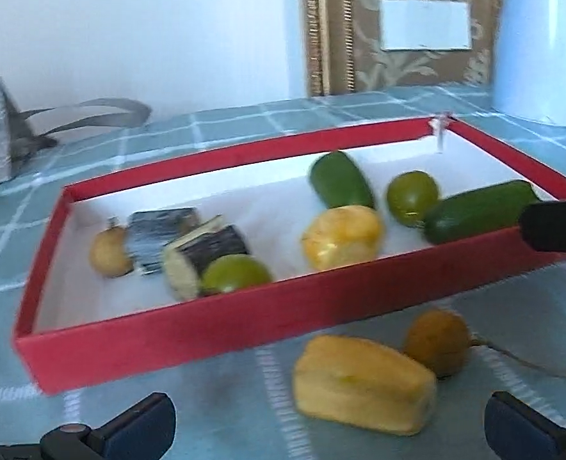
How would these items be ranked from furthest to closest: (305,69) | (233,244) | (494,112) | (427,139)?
1. (305,69)
2. (494,112)
3. (427,139)
4. (233,244)

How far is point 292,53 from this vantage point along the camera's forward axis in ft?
2.52

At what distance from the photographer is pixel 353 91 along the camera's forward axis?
2.478 ft

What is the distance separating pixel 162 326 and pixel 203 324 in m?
0.02

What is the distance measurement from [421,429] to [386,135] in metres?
0.28

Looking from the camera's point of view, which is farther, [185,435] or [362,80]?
[362,80]

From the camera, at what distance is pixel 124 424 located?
4.16 inches

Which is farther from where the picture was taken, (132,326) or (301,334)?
(301,334)

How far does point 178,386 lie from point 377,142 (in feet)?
0.88

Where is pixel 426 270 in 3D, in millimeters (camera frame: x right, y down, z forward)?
(65, 18, 211)

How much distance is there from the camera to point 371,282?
20.5 centimetres

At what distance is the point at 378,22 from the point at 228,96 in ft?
0.91

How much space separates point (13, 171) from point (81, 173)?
0.10 m

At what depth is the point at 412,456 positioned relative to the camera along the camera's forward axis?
14.8 centimetres

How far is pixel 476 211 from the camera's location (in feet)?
0.82

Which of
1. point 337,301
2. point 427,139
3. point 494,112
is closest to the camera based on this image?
point 337,301

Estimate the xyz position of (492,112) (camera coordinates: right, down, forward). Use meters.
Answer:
(0.266, -0.159, 0.566)

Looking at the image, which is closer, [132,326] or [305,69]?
[132,326]

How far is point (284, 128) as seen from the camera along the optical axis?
524 millimetres

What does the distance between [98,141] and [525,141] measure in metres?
0.50

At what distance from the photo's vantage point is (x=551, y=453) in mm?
83

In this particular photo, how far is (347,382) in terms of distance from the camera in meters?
0.16

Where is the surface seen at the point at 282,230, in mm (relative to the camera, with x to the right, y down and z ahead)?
(0, 0, 300)
